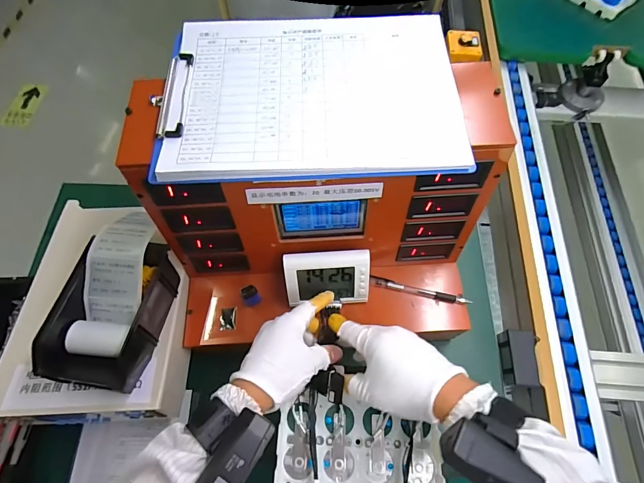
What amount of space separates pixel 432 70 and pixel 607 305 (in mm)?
998

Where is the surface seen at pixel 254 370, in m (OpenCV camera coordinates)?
(-0.067, 0.129, 0.367)

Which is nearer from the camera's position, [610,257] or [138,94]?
[138,94]

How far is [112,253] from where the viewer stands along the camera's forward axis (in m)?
0.46

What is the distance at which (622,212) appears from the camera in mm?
1077

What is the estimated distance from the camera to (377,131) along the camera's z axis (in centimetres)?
37.2

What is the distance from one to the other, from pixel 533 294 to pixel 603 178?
2.663 feet

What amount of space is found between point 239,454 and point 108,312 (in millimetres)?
288

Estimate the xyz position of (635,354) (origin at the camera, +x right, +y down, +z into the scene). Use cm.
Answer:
(80.0, 28.9, 93.2)

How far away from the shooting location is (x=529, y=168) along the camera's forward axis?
0.73 m

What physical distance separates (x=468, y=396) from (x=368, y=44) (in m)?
0.38

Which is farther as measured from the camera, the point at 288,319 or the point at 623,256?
the point at 623,256

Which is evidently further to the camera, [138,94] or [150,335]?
[150,335]

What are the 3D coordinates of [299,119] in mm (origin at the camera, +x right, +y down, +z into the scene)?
(-24, -124, 375)

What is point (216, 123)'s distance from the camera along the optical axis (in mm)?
378

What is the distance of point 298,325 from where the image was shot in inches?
15.89

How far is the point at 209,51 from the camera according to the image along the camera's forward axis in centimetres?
42.1

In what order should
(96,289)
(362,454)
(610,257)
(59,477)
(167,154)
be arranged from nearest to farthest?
1. (167,154)
2. (362,454)
3. (96,289)
4. (59,477)
5. (610,257)

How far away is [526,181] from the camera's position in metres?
0.70

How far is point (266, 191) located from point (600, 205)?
3.739 ft

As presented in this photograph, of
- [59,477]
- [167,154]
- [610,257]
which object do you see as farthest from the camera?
[610,257]

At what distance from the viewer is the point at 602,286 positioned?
105.6 centimetres

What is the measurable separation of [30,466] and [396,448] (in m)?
0.54
